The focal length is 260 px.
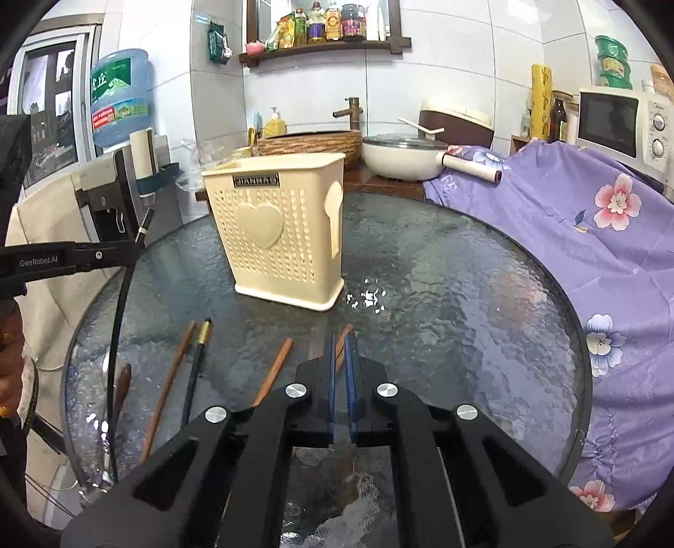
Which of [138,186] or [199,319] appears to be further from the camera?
[138,186]

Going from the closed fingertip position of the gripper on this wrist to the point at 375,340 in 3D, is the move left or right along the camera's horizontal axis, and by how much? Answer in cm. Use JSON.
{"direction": "right", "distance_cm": 3.6}

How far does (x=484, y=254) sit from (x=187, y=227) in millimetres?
616

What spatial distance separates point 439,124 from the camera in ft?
2.502

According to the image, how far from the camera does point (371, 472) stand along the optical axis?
13.9 cm

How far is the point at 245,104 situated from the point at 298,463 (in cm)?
137.5

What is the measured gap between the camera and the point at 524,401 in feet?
0.541

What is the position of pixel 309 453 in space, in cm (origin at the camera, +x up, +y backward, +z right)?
(-13.0, -15.3, -2.0)

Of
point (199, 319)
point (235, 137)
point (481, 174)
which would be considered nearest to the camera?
point (199, 319)

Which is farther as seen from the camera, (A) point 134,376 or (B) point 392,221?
(B) point 392,221

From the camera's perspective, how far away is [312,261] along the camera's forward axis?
0.252m

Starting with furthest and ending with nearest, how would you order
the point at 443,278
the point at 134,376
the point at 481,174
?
1. the point at 481,174
2. the point at 443,278
3. the point at 134,376

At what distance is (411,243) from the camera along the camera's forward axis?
0.414 metres

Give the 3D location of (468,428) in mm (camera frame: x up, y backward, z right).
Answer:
(-44, -57, 37)

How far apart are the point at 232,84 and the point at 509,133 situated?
1.303m

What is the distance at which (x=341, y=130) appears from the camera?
104.3 cm

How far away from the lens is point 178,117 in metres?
0.725

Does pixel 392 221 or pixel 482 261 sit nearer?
pixel 482 261

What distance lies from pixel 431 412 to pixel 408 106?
1196 millimetres

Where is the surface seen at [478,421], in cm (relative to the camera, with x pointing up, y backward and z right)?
(-4.4, -5.9, 4.2)

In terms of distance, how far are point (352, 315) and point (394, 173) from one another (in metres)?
0.585

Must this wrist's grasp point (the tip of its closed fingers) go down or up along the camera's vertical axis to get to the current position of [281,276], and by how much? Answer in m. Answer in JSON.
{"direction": "up", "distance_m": 0.032}

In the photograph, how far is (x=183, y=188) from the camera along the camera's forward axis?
0.816 m

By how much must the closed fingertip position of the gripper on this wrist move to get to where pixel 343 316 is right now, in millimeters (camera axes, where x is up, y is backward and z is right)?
(-11, -147, 6)

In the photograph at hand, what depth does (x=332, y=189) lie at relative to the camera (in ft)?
0.749

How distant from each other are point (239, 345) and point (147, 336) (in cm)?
13.3

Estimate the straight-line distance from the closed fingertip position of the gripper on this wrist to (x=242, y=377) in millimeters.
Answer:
132
